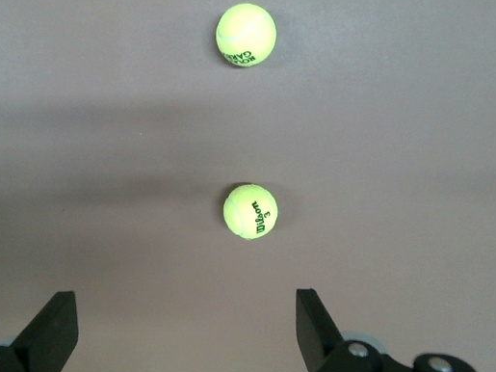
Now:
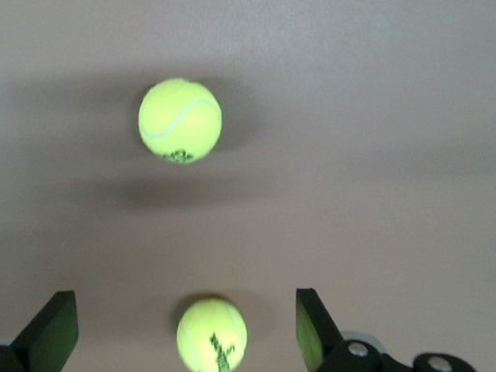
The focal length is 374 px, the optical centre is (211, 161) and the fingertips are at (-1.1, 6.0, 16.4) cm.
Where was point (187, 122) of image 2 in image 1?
[253, 32]
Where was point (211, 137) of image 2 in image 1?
[269, 44]
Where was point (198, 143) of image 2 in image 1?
[260, 48]
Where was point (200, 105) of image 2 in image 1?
[264, 21]
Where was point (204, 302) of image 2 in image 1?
[247, 184]
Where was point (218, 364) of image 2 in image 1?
[256, 224]
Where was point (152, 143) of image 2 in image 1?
[226, 44]
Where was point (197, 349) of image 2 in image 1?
[242, 211]
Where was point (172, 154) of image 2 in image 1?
[241, 54]
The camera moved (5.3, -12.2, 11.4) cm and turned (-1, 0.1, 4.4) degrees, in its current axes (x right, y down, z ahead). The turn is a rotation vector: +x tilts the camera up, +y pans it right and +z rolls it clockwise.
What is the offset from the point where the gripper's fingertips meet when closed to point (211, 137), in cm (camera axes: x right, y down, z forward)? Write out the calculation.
In image 1: (269, 44)
Lens distortion: small
With the camera's turn undone = (269, 44) rotated by (1, -0.1, -4.4) degrees = (259, 33)
Disparity in y = 33 - 137 = -104 px
Pixels from centre = 33 - 161 = -128 px
Depth = (focal length * move down - pixels from centre * move ahead) / disparity = (374 * (-12.2) - (-128) * 11.4) / (-104) = (-4562.8 - (-1459.2)) / (-104) = -3103.6 / (-104) = 29.8 cm
Right of the camera = (x - centre x) * depth / focal length = (211 - 211) * 29.8 / 374 = 0.0 cm
Down from the camera = (y - centre y) * depth / focal length = (137 - 161) * 29.8 / 374 = -1.9 cm
From the fingertips = (right, down, depth) - fingertips = (0.0, -1.9, 29.8) - (-1.1, 6.0, 16.4) = (1.1, -7.9, 13.4) cm
Between the fingers? no
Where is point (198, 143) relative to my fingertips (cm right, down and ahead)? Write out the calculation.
In image 1: (260, 48)
Lens distortion: small
With the camera's turn undone = (260, 48) rotated by (1, -0.1, -4.4) degrees = (250, 37)
Disparity in y = 37 - 143 = -106 px
Pixels from centre = 37 - 161 = -124 px
Depth = (focal length * move down - pixels from centre * move ahead) / disparity = (374 * (-12.2) - (-124) * 11.4) / (-106) = (-4562.8 - (-1413.6)) / (-106) = -3149.2 / (-106) = 29.7 cm
Right of the camera = (x - centre x) * depth / focal length = (198 - 211) * 29.7 / 374 = -1.0 cm
Down from the camera = (y - centre y) * depth / focal length = (143 - 161) * 29.7 / 374 = -1.4 cm
From the fingertips = (right, down, depth) - fingertips = (-1.0, -1.4, 29.7) - (-1.1, 6.0, 16.4) = (0.1, -7.4, 13.3) cm
Between the fingers? no
